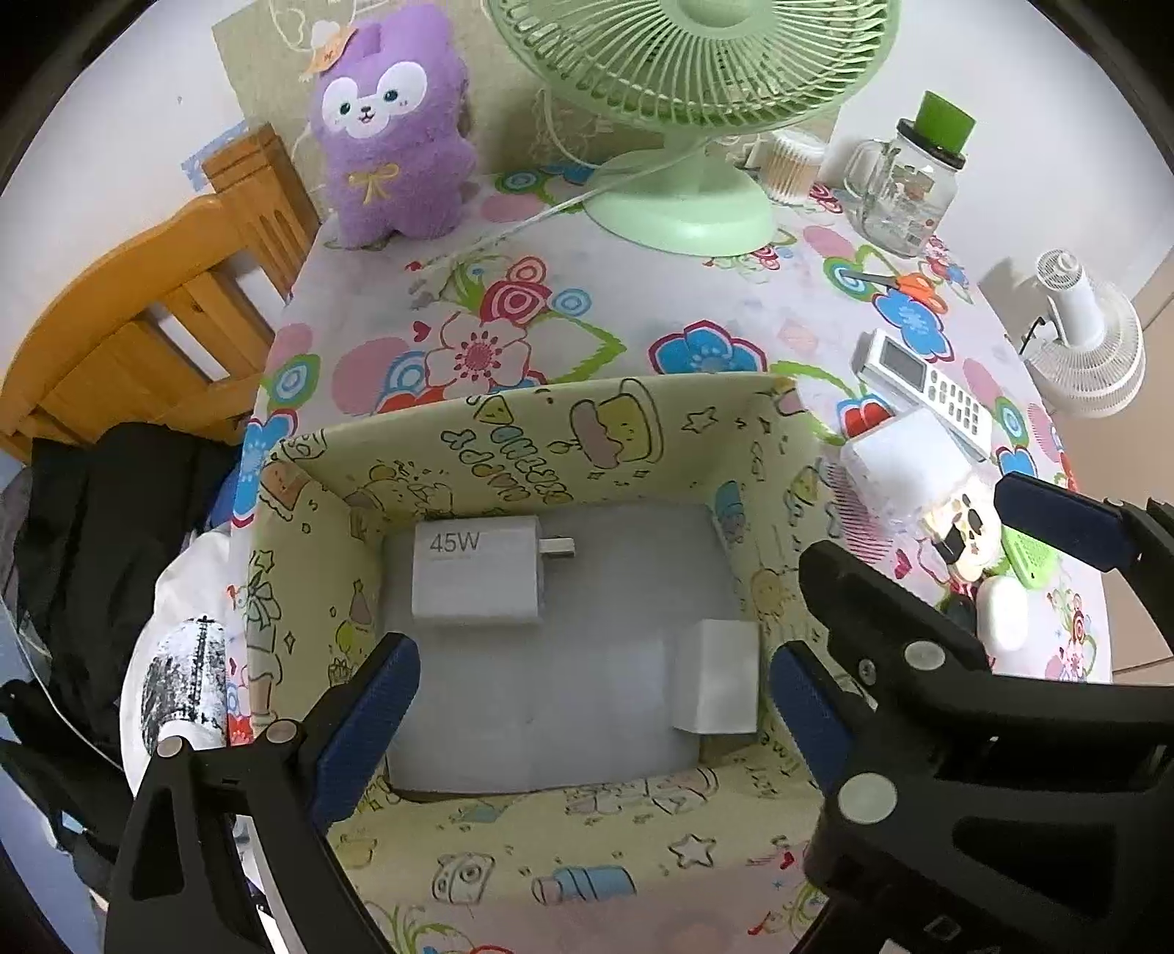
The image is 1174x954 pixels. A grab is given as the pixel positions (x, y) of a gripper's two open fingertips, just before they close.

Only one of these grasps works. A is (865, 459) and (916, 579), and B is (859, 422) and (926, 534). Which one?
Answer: B

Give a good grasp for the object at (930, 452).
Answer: [[864, 420], [930, 531]]

